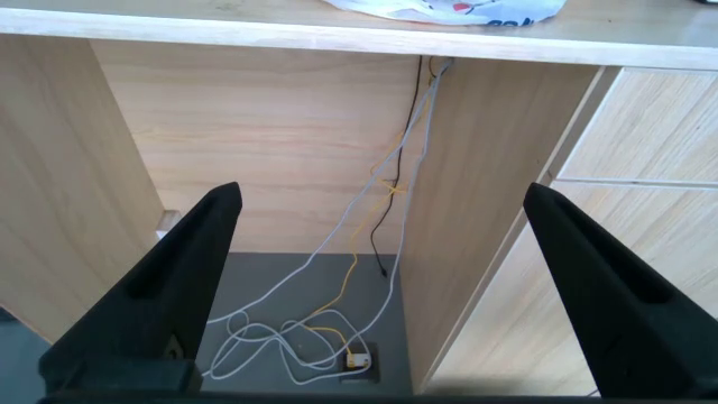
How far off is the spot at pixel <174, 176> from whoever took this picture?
The depth is 39.8 in.

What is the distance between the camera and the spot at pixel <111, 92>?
The spot at pixel <111, 92> sits about 32.9 in away.

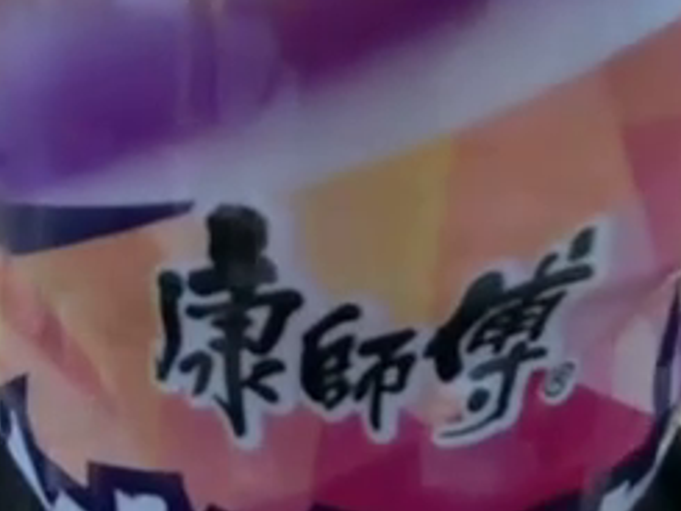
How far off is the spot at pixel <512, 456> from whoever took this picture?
The depth is 2.6 in.

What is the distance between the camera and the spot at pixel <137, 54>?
The spot at pixel <137, 54> sits about 2.0 in away.

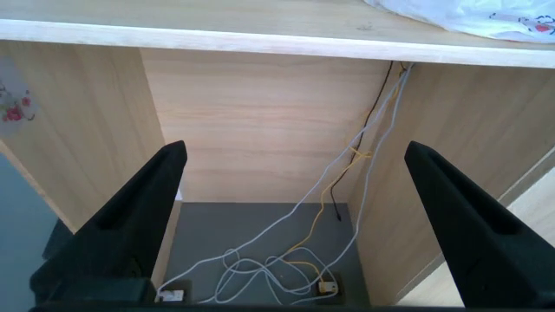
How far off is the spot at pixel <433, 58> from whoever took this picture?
The depth is 10.8 in.

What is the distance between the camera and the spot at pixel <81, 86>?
The spot at pixel <81, 86> sits about 21.2 in away.

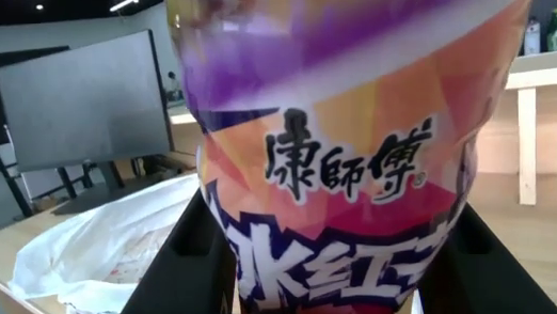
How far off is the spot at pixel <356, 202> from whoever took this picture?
The depth is 2.3 in.

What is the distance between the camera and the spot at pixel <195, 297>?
The spot at pixel <195, 297> sits about 2.8 in away.

